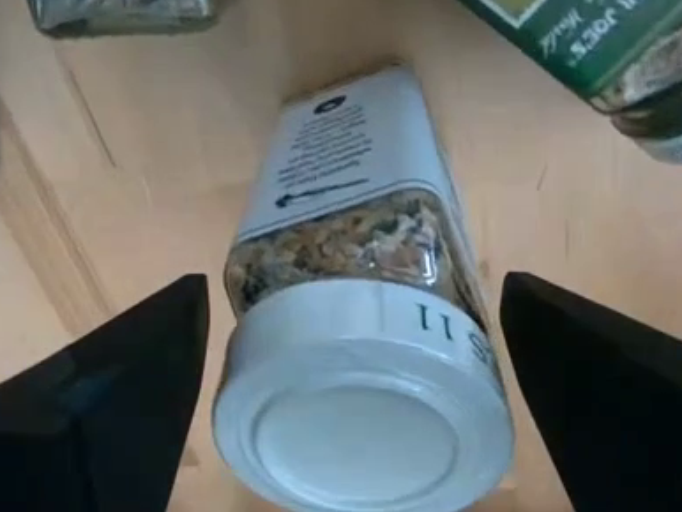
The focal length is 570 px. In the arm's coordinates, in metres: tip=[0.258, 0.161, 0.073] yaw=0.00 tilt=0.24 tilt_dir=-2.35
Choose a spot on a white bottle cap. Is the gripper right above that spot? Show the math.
White bottle cap: pixel (366, 428)
Where the gripper would land: (359, 295)
Gap right in the image ~ 0.004 m
Gap up in the image ~ 0.002 m
Image right, in the arm's axes = (cos(yaw), sin(yaw)) = (cos(0.00), sin(0.00)) = (1.000, 0.000)
Image up, in the arm's axes = (-sin(yaw), cos(yaw)) = (0.000, 1.000)
Move = gap right * image right + gap up * image up = 0.004 * (1.000, 0.000) + 0.002 * (0.000, 1.000) = (0.004, 0.002) m
New position = tip + move = (0.258, 0.161) + (0.004, 0.002) = (0.262, 0.163) m
Length of the move = sqrt(0.004**2 + 0.002**2) = 0.004 m
Lined up (within 0.02 m)? 0.004 < 0.02, so yes
